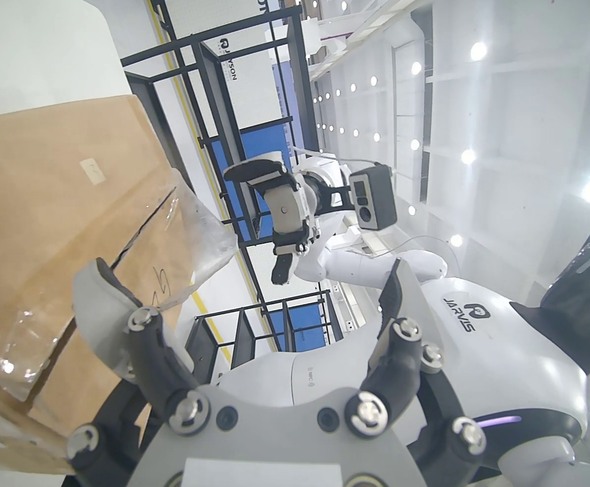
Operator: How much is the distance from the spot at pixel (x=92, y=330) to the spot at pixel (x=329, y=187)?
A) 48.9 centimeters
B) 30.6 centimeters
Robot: B)
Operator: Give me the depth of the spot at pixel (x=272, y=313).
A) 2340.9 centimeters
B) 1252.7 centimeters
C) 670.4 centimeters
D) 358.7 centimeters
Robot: D)
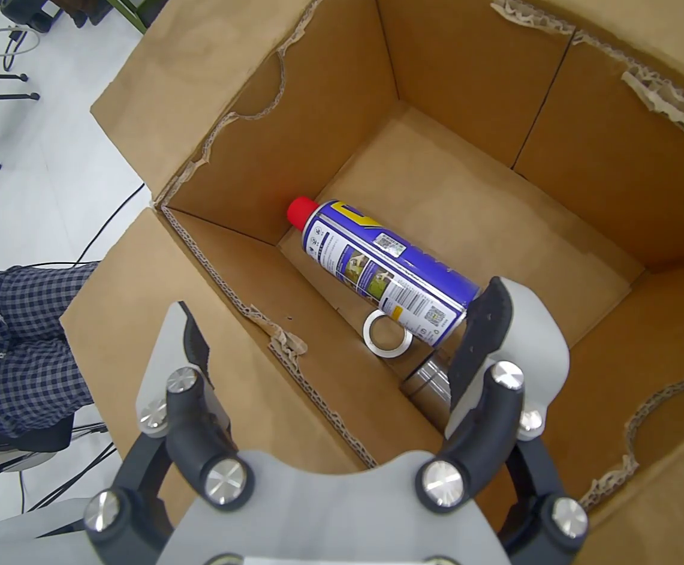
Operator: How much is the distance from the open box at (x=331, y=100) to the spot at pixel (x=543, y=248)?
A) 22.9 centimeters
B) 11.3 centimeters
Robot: A)
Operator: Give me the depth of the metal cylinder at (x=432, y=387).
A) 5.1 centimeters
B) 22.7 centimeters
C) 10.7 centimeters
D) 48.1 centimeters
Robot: B)
